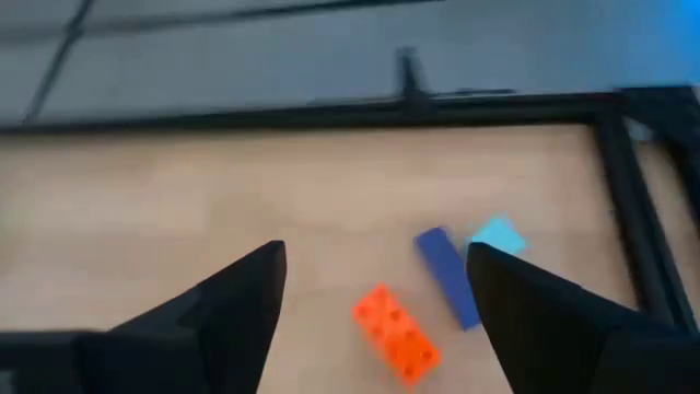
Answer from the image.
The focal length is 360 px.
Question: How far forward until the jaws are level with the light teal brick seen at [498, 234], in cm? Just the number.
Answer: 14.1

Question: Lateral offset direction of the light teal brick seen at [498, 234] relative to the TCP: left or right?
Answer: right

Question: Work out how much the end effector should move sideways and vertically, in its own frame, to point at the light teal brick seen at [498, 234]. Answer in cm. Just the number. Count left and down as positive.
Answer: -10.0, 6.5

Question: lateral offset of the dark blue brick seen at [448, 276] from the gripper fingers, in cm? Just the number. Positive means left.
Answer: -6.2

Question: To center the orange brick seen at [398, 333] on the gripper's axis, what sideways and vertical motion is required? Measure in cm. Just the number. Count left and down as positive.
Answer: -2.3, 11.8

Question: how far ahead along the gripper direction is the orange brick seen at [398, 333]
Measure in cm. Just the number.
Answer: 9.8

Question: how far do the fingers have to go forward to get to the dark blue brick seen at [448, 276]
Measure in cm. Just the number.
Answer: 12.4

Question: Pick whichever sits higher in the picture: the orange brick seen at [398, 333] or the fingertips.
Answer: the fingertips

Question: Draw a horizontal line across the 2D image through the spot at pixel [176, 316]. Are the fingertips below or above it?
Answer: above

